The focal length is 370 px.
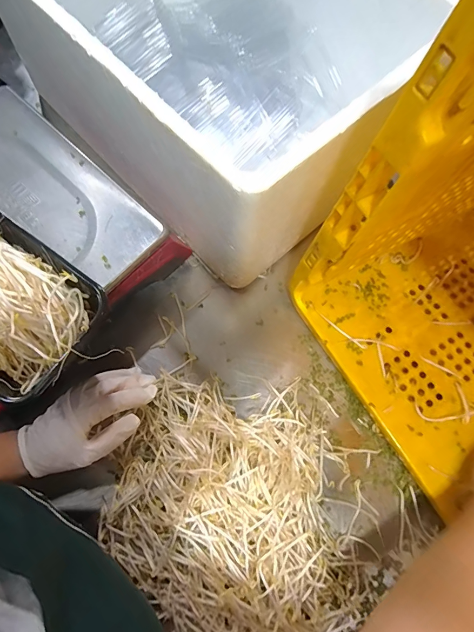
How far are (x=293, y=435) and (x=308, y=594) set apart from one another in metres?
0.155

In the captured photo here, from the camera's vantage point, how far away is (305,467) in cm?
40.3

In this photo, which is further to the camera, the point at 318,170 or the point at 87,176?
the point at 87,176

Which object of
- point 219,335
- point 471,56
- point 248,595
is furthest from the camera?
point 219,335

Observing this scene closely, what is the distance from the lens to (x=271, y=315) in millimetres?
495

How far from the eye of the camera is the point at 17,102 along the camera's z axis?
1.425ft

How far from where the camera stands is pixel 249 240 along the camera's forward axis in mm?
377

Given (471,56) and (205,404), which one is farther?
(205,404)

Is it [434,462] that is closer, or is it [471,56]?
[471,56]

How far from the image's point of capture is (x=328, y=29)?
18.65 inches

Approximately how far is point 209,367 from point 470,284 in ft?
1.154

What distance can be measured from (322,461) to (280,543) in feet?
0.324

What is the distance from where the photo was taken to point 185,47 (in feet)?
1.554

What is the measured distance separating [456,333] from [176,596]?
444 mm

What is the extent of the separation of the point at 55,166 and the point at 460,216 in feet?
1.730

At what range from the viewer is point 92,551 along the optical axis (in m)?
0.239

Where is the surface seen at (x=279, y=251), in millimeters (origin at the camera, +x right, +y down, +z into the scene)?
(49, -78, 480)

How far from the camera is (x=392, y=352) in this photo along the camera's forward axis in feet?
1.526

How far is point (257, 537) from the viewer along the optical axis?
1.225ft

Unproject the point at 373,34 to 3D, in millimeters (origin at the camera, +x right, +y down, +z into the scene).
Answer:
(149, -313, 455)

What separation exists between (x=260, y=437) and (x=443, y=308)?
28.6 cm

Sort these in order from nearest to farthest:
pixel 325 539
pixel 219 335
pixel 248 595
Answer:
1. pixel 248 595
2. pixel 325 539
3. pixel 219 335

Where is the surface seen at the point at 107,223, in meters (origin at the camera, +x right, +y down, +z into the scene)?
(-0.144, -0.098, 0.398)
